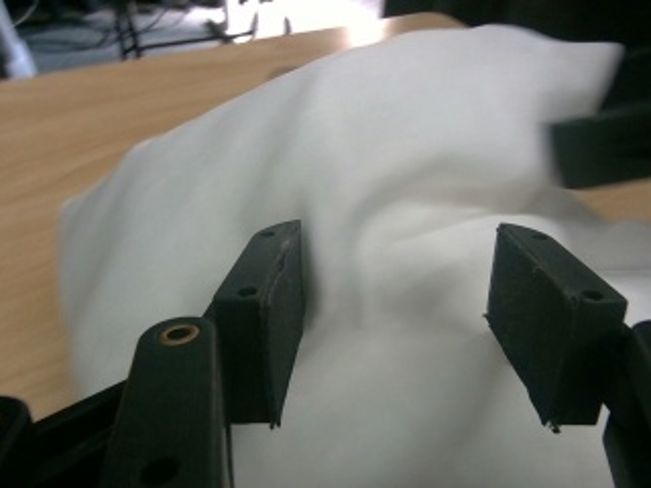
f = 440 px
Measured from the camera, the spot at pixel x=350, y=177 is 0.139 m away.
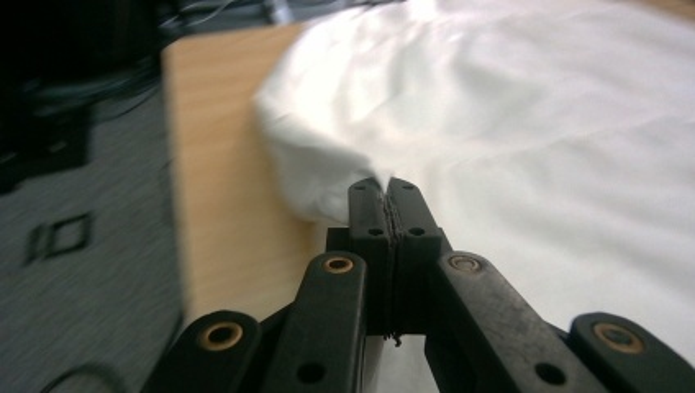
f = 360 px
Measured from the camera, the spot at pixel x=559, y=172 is 0.317 m away.
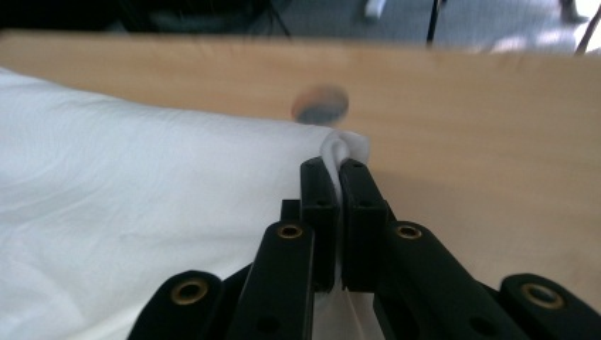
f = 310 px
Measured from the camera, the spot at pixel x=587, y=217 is 0.156 m away.
